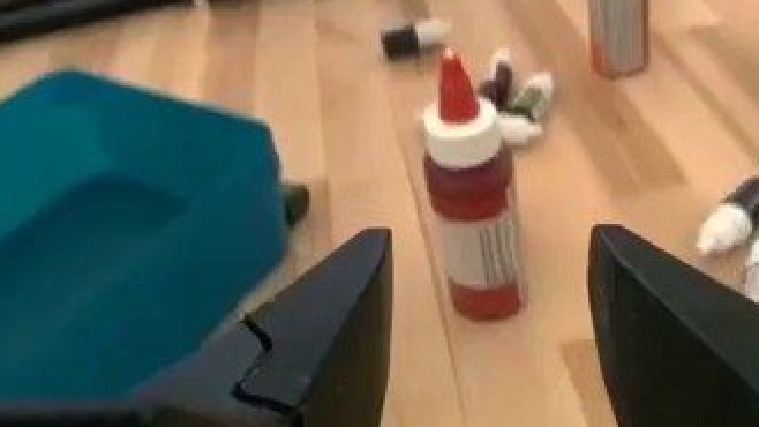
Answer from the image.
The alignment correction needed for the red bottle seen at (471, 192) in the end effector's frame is 1 centimeter to the right and 6 centimeters down.
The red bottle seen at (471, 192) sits 16 centimeters from the gripper's fingertips.
